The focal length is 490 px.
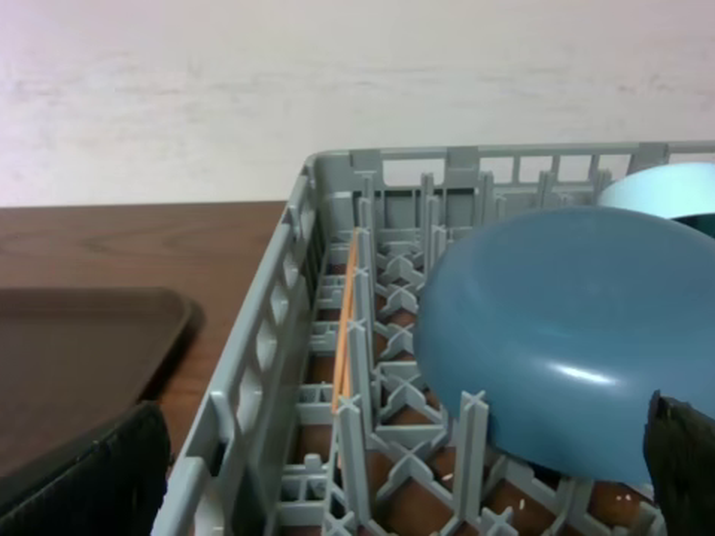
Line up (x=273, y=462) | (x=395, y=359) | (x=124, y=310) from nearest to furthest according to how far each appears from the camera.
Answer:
1. (x=273, y=462)
2. (x=395, y=359)
3. (x=124, y=310)

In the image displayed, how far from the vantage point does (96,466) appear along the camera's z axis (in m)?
0.078

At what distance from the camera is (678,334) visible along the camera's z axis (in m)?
0.198

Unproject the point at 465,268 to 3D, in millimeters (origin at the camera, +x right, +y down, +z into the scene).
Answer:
(61, 0, 268)

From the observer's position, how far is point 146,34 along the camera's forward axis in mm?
539

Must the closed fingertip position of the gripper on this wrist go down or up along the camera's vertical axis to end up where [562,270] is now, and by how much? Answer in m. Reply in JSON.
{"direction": "up", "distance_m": 0.033}

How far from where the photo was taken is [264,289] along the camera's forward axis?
270mm

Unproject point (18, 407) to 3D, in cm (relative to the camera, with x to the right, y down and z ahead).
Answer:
(-22.6, 9.3, 34.0)

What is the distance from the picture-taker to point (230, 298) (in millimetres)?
443

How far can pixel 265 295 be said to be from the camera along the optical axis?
0.883 feet

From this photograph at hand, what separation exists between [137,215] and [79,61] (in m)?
0.178

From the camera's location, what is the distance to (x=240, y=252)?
0.513m

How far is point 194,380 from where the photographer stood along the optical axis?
355 mm

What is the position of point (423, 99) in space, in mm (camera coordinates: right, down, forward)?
(77, -194, 548)

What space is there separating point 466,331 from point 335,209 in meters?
0.280

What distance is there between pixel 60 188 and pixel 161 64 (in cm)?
22.2

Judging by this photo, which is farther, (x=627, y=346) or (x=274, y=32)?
(x=274, y=32)

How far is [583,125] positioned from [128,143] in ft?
1.786

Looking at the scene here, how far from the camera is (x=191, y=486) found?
0.170 m

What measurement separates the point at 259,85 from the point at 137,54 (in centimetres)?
13.5

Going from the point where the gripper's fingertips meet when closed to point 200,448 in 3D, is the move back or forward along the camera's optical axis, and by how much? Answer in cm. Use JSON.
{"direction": "forward", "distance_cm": 9.5}

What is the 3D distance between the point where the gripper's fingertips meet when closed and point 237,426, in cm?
13.6

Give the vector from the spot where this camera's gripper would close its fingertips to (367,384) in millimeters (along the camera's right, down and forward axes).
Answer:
(-2, 29, 168)

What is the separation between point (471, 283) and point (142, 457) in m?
0.194

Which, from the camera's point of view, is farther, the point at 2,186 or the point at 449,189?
the point at 2,186

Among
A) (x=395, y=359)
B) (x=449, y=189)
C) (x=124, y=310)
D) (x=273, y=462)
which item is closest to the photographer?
(x=273, y=462)

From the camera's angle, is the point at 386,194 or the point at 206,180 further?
the point at 206,180
